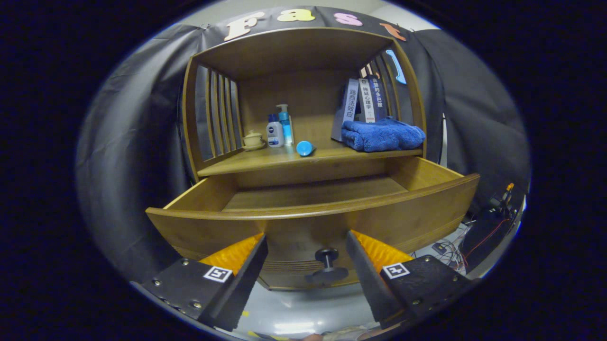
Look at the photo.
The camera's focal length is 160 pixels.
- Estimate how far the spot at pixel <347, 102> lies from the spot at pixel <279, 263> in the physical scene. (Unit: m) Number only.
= 0.488
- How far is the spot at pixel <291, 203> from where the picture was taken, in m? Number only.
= 0.363
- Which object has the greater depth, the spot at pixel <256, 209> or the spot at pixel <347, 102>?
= spot at pixel <347, 102>
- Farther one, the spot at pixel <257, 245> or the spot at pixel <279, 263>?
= spot at pixel <279, 263>
